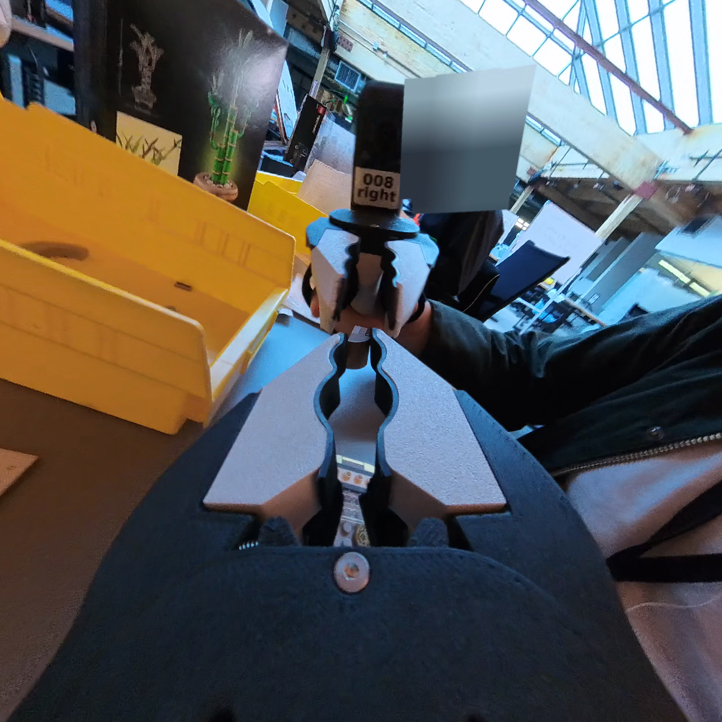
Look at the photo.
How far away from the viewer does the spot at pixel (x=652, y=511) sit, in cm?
23.6 centimetres
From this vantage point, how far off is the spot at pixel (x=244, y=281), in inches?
13.2 inches
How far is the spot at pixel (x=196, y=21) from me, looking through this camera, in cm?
30.7 centimetres
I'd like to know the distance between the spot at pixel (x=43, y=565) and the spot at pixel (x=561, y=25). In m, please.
7.100 metres
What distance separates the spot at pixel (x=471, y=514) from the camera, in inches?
2.5 inches
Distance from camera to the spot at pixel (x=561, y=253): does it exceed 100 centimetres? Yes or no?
yes
